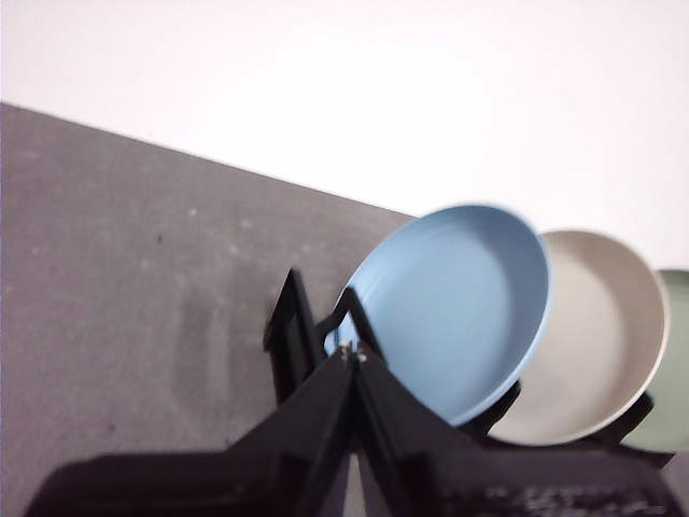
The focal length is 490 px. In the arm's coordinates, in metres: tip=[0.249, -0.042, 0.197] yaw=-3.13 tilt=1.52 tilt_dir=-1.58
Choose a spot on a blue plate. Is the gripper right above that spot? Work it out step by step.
Blue plate: pixel (452, 307)
Spot straight below the gripper: below the picture
Gap right in the picture ≈ 0.119 m
Gap up in the picture ≈ 0.240 m
Picture right, in the arm's axes = (cos(yaw), sin(yaw)) = (cos(-3.13), sin(-3.13)) = (-1.000, -0.012)
Picture up, in the arm's axes = (-sin(yaw), cos(yaw)) = (0.012, -1.000)
Move = gap right * picture right + gap up * picture up = 0.119 * (-1.000, -0.012) + 0.240 * (0.012, -1.000) = (-0.116, -0.241) m
New position = tip + move = (0.249, -0.042) + (-0.116, -0.241) = (0.133, -0.283) m
Distance to move = sqrt((-0.116)^2 + (-0.241)^2) = 0.267 m
Lined up (within 0.02 m)? 0.267 >= 0.02, so no
